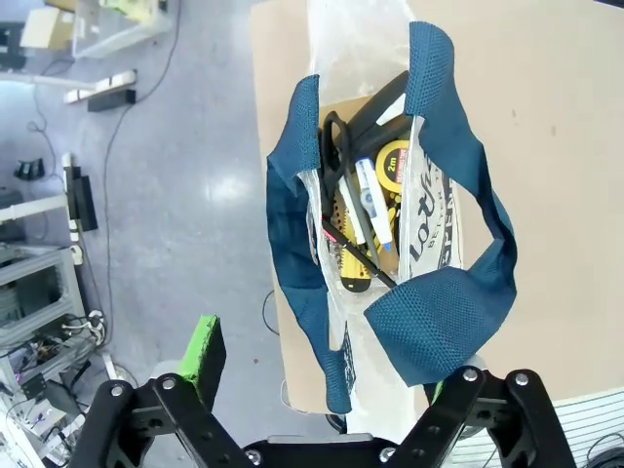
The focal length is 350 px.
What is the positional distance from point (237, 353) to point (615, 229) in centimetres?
153.2

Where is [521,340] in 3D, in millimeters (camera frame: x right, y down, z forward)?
(291, 142, 418)

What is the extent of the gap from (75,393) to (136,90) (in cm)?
209.1

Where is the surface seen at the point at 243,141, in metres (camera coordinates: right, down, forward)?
(-0.270, -0.378, 1.330)

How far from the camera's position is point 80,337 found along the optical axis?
159.1 cm

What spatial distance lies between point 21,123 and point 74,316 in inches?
50.09

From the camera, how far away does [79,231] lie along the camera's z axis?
5.268 ft

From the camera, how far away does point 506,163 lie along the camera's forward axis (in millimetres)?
373

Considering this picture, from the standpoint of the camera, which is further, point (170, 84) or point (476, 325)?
point (170, 84)

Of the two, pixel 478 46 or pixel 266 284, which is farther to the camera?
pixel 266 284

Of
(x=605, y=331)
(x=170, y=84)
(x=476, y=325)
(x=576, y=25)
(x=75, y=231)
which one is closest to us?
(x=476, y=325)

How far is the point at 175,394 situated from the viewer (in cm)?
9.1

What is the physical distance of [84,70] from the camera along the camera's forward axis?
1416mm

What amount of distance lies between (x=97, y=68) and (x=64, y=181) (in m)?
0.620

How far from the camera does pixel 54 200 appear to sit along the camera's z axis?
4.871 ft

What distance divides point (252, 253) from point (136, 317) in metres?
0.799

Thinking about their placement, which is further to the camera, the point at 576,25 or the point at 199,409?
the point at 576,25

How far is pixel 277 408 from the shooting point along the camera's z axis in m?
1.597

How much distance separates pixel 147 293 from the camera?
1605mm

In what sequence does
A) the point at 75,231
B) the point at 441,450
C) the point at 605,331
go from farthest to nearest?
the point at 75,231, the point at 605,331, the point at 441,450

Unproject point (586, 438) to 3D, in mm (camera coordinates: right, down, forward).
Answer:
(674, 491, 571)

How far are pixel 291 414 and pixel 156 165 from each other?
133.3 cm

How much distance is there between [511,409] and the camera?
86mm
